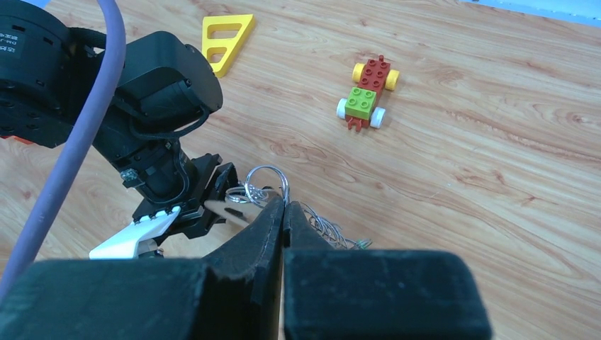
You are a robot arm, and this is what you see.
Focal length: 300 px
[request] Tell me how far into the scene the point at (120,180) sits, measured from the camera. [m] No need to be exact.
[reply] ~0.47 meters
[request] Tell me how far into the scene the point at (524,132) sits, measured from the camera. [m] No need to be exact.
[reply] ~0.38 meters
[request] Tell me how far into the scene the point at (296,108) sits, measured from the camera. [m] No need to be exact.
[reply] ~0.46 meters
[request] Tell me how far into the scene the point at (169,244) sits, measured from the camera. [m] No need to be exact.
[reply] ~0.41 meters
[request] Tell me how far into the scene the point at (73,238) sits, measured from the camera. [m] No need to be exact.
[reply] ~0.44 meters
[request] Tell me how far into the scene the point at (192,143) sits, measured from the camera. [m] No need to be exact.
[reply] ~0.47 meters
